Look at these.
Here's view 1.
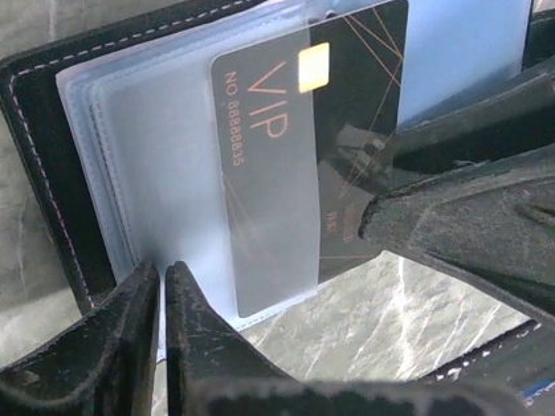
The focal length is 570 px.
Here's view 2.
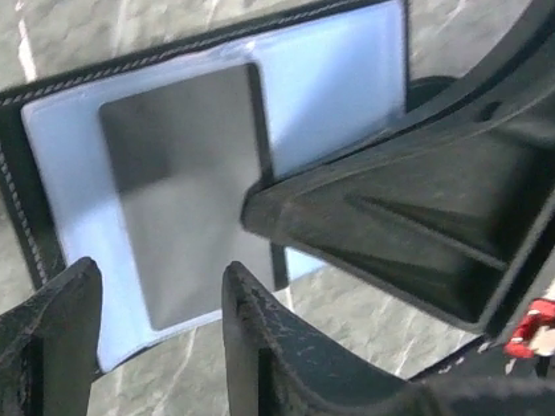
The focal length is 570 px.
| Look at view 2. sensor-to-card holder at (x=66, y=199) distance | 16.3 cm. |
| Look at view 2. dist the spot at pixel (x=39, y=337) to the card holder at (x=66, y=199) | 8.4 cm. |
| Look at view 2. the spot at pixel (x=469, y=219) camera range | 18.1 cm. |
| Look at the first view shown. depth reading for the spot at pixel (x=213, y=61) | 12.6 cm. |
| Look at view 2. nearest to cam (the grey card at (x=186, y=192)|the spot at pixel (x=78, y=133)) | The spot at pixel (x=78, y=133). |
